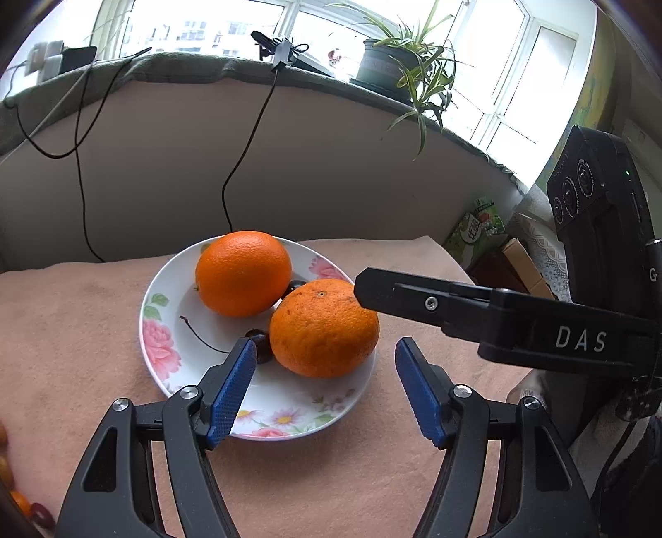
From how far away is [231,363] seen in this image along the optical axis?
9.2 cm

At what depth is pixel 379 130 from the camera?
0.38 meters

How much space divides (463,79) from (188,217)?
1735 millimetres

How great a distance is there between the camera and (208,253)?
0.17 m

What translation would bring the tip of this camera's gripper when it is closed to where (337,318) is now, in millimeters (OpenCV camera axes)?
(6, -10, 14)

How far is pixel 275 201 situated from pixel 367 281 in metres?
0.32

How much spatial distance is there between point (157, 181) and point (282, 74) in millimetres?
217

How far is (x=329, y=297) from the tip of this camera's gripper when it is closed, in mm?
32

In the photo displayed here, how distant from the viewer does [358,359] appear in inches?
5.85

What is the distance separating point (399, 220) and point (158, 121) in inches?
20.74

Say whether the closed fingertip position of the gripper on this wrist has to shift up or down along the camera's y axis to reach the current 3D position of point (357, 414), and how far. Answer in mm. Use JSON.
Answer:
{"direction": "down", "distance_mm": 71}

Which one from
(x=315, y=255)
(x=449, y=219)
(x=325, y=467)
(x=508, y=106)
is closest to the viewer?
(x=325, y=467)

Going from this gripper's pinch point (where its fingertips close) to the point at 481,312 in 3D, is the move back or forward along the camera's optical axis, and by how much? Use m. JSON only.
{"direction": "back", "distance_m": 0.066}

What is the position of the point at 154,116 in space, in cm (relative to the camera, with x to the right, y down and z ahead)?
(-20.8, -19.3, 21.1)

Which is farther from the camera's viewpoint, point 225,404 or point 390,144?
point 390,144

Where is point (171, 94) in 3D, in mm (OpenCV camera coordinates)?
(-185, -216, 203)

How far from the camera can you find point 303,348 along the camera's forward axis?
13.9cm

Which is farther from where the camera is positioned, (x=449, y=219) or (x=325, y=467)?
(x=449, y=219)

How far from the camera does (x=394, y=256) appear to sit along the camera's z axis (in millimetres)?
340

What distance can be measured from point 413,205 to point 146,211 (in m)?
0.54

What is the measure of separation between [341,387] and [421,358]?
0.08 m

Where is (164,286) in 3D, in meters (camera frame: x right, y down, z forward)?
(-0.123, 0.008, 0.166)

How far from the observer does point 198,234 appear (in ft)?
1.19

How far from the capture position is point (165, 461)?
0.10 meters

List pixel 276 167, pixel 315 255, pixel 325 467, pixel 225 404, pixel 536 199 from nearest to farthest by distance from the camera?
pixel 225 404 → pixel 325 467 → pixel 315 255 → pixel 276 167 → pixel 536 199

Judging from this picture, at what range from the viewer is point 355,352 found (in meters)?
0.14

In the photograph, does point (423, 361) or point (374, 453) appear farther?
point (374, 453)
